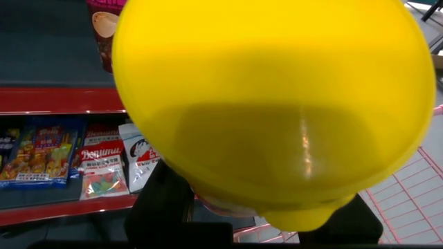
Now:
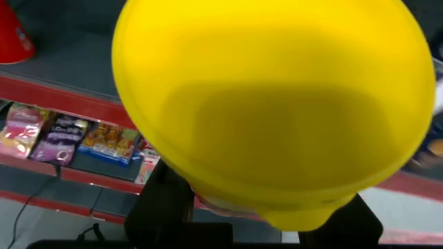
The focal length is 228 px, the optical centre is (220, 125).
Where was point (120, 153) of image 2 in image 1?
[52, 174]
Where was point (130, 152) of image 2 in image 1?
[65, 170]
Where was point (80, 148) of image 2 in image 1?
[0, 184]
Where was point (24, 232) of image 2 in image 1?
out of view
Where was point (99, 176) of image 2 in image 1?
[32, 207]
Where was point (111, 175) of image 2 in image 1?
[48, 202]
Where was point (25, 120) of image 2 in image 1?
out of view
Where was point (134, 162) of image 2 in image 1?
[73, 180]
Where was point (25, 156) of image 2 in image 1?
out of view
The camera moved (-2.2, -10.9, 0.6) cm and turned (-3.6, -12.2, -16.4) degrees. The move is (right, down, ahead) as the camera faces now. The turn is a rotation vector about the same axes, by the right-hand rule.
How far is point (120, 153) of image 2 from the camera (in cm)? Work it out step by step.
In image 1: (52, 174)
Lens distortion: small
With the camera's turn undone = (52, 174) rotated by (3.6, 12.2, 16.4) degrees = (114, 118)
Shift in y = 118 - 153 = -35 px
Pixels from centre = 118 - 125 = -7 px
Depth = (focal length * move down - pixels from centre * move ahead) / shift = (228 * (-10.9) - (-7) * 0.6) / (-35) = (-2485.2 - (-4.2)) / (-35) = -2481 / (-35) = 70.9 cm
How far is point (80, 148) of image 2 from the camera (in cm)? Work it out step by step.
In image 1: (0, 184)
Lens distortion: small
With the camera's turn undone = (0, 184) rotated by (3.6, 12.2, 16.4) degrees = (75, 113)
Shift in y = 113 - 148 = -35 px
Pixels from centre = 113 - 125 = -12 px
Depth = (focal length * move down - pixels from centre * move ahead) / shift = (228 * (-10.9) - (-12) * 0.6) / (-35) = (-2485.2 - (-7.2)) / (-35) = -2478 / (-35) = 70.8 cm
